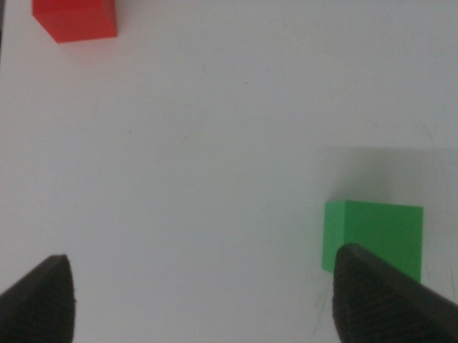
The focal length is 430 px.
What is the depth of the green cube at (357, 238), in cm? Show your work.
True size: about 6.6 cm
Edge pixels: (322, 235), (422, 244)
Size in pixels = sqrt((422 - 322)^2 + (244 - 235)^2) = 100 px
Distance = focal length * true size / size in pixels = 430 * 6.6 / 100 = 28.4 cm
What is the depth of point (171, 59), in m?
0.36
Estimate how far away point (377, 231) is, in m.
0.28
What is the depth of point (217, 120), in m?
0.35
